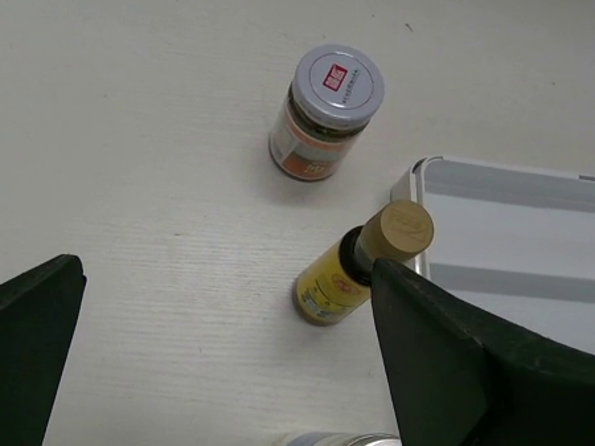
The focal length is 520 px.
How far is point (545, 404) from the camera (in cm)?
6.2
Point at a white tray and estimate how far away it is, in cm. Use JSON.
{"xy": [565, 254], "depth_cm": 42.1}
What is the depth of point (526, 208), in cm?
43.2
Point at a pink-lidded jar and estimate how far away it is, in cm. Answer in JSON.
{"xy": [336, 91], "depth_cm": 34.2}
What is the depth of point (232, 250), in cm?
39.1
